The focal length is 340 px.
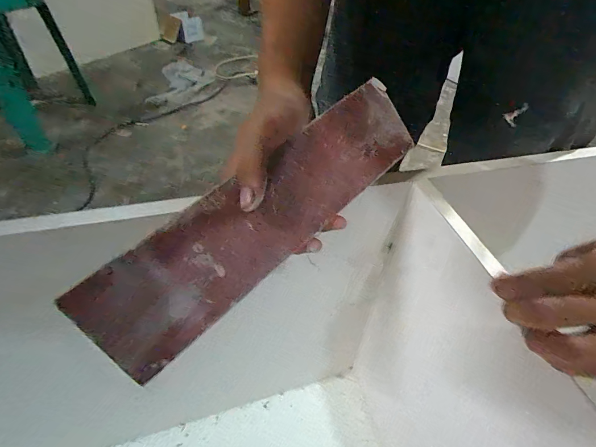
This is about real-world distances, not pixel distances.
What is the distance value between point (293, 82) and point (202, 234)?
5.82 inches

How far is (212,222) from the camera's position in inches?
9.79

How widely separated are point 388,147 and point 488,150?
0.188 m

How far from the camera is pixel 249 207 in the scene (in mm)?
239

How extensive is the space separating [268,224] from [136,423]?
0.510m

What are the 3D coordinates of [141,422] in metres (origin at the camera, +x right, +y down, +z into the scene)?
(-0.253, 0.325, 0.583)

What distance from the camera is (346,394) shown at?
632mm

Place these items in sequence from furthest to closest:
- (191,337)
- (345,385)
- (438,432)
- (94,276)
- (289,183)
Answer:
(345,385) > (438,432) > (289,183) > (191,337) > (94,276)

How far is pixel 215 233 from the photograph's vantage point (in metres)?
0.249

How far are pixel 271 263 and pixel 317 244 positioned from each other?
43 millimetres

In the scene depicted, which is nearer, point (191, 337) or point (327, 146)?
point (191, 337)

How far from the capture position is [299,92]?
0.289 metres

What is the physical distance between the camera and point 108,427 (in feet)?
1.857

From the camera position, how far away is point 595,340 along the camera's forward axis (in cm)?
17.9

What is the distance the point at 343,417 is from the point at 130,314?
51.7cm

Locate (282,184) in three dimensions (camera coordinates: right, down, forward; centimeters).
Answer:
(-1.1, -3.1, 26.9)

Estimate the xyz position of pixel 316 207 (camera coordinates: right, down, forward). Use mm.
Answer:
(16, -13, 282)

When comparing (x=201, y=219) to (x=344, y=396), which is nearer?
(x=201, y=219)

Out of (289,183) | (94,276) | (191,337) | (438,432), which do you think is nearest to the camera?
(94,276)

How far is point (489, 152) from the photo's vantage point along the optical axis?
0.412m

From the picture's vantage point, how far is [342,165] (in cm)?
29.5

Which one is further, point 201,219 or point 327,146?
point 327,146

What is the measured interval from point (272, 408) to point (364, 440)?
0.566 ft
